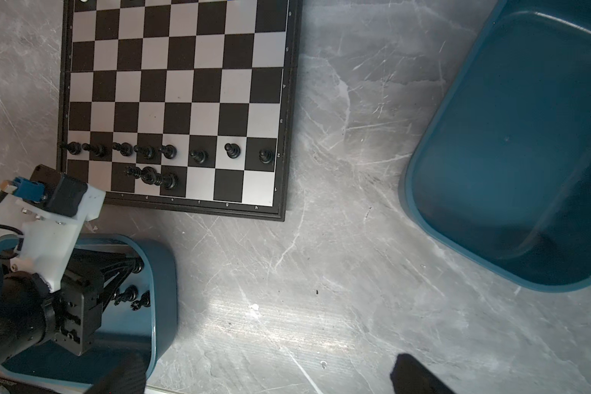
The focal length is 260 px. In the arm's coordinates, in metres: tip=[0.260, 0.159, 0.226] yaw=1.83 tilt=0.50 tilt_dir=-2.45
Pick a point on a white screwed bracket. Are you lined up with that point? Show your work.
White screwed bracket: pixel (51, 232)
Spot straight below the gripper: (306, 263)
Error right in the picture ≈ -0.200 m
Error up in the picture ≈ 0.041 m
Picture right, in the arm's axes = (cos(yaw), sin(yaw)) = (cos(1.83), sin(1.83)) = (-0.256, 0.967)
Picture up, in the arm's axes = (-sin(yaw), cos(yaw)) = (-0.967, -0.256)
Move = error right × picture right + error up × picture up = -0.200 × (-0.256, 0.967) + 0.041 × (-0.967, -0.256) = (0.012, -0.204) m
Goal = tip + move = (0.260, 0.159) + (0.012, -0.204) = (0.272, -0.045) m
Distance to move = √(0.012² + (-0.204)²) = 0.204 m
Lined up (within 0.02 m)? 0.204 ≥ 0.02, so no
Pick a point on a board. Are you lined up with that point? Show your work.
Board: pixel (178, 73)
Spot straight below the gripper: (306, 263)
Error right in the picture ≈ -0.149 m
Error up in the picture ≈ 0.213 m
Picture right, in the arm's axes = (cos(yaw), sin(yaw)) = (cos(1.83), sin(1.83)) = (-0.256, 0.967)
Picture up, in the arm's axes = (-sin(yaw), cos(yaw)) = (-0.967, -0.256)
Move = error right × picture right + error up × picture up = -0.149 × (-0.256, 0.967) + 0.213 × (-0.967, -0.256) = (-0.168, -0.199) m
Goal = tip + move = (0.260, 0.159) + (-0.168, -0.199) = (0.092, -0.040) m
Distance to move = √((-0.168)² + (-0.199)²) = 0.260 m
Lined up (within 0.02 m)? 0.260 ≥ 0.02, so no
